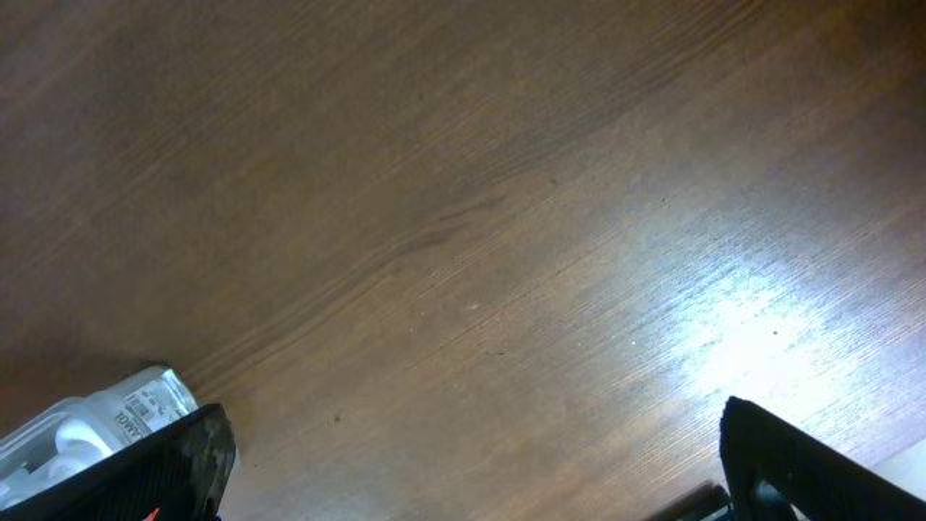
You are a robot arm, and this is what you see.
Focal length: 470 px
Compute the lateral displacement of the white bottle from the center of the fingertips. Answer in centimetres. Left: 24.1 centimeters
